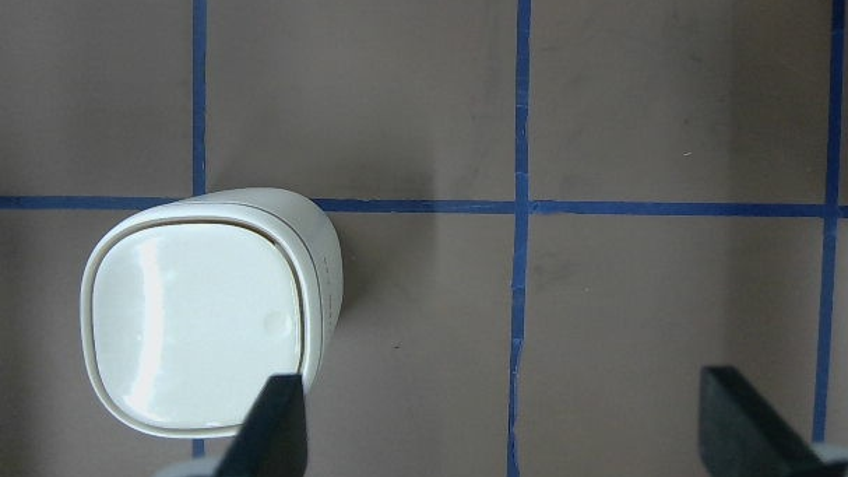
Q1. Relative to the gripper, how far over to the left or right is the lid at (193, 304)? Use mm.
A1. Estimate: 155 millimeters left.

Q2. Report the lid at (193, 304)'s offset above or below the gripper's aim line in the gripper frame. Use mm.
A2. The gripper should go 45 millimeters down.

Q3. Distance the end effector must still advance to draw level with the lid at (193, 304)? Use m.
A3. Estimated 0.194 meters.

